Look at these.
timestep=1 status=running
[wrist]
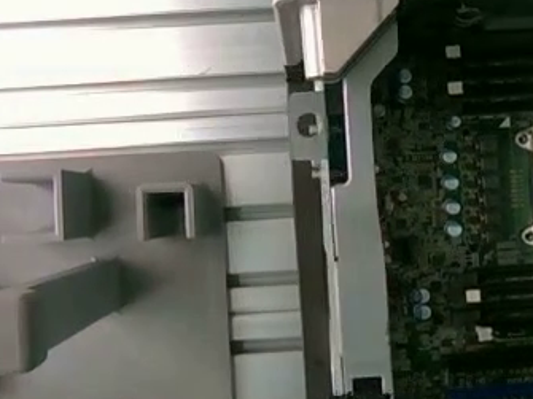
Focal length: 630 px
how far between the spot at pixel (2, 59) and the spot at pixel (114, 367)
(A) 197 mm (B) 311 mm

A

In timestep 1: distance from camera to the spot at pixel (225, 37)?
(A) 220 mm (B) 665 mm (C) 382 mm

C

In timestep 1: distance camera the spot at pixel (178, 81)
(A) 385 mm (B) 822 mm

A

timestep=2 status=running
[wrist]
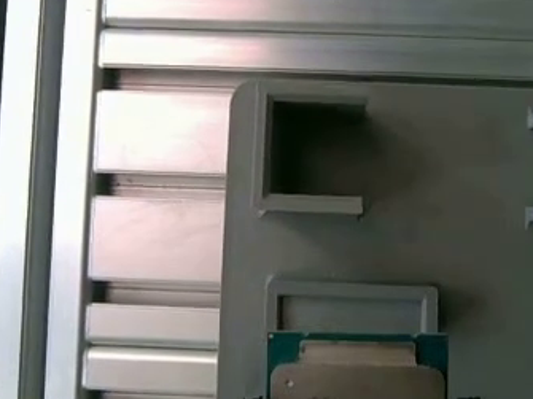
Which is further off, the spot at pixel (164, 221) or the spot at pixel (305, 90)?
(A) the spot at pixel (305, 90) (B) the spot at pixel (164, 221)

B

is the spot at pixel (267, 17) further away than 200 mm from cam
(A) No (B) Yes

B

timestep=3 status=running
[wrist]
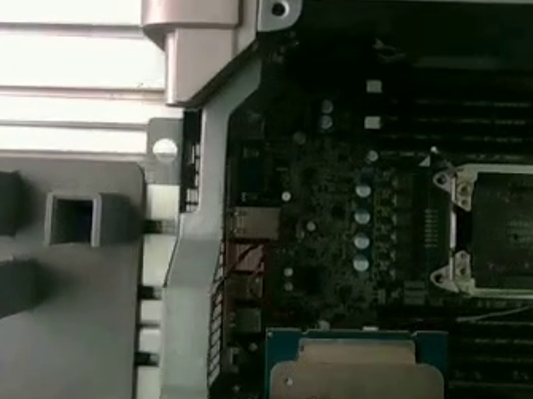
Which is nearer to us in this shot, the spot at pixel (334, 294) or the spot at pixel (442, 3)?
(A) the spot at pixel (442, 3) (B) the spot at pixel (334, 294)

A

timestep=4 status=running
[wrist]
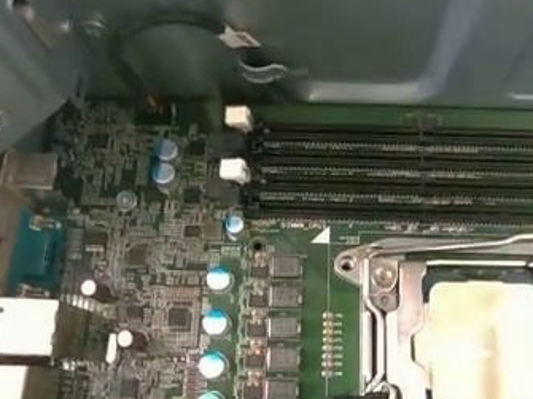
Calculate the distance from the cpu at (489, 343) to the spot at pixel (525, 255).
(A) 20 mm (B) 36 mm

B

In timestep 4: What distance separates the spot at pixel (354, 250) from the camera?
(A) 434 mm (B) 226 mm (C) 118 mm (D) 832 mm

B

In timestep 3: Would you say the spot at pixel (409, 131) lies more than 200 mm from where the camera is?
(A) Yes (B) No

A

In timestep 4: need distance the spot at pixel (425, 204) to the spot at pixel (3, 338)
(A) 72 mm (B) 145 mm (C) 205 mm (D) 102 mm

B

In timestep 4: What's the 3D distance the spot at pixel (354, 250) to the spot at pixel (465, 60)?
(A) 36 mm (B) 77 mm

B

